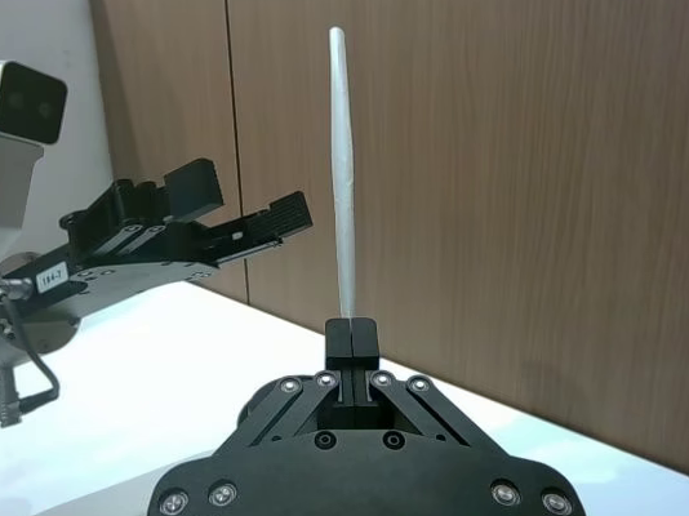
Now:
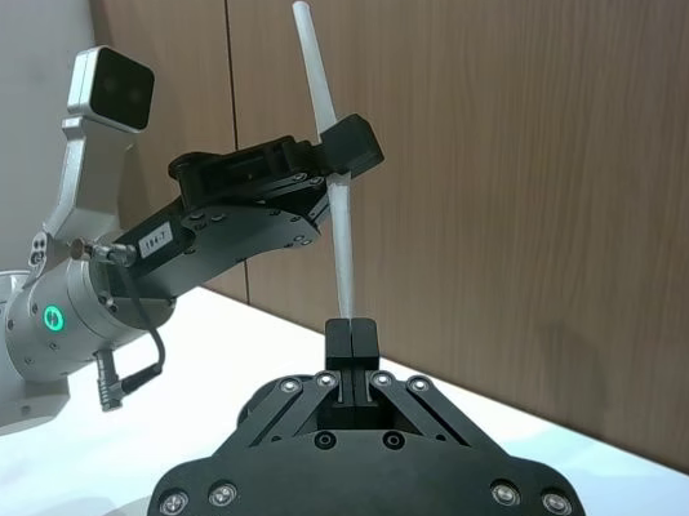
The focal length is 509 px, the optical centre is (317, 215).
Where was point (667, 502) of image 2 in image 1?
[667, 503]
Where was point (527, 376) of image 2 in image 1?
[526, 376]
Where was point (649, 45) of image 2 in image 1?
[650, 44]
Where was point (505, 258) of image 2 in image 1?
[504, 258]
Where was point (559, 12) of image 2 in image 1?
[560, 11]
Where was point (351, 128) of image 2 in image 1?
moved
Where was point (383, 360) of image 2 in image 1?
[383, 360]
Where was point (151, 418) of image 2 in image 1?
[149, 417]
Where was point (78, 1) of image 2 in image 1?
[78, 0]
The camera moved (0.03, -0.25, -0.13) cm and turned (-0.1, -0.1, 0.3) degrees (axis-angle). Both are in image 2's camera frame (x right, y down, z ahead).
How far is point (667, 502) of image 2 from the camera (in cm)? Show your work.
Same point in image 1: (667, 503)
Lens distortion: small
Without the rotation = (667, 503) rotated by (0.1, 0.1, -0.3) degrees = (669, 500)
Disparity in x = 669 - 667 = 2 px, too small to triangulate
Depth by eye ≈ 39.4 cm
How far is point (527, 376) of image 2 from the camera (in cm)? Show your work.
Same point in image 1: (526, 376)
Lens distortion: small
Without the rotation = (526, 376) rotated by (0.1, 0.1, -0.3) degrees = (528, 374)
Disparity in y = 374 - 376 = -2 px, too small to triangulate
Depth by eye ≈ 49.9 cm
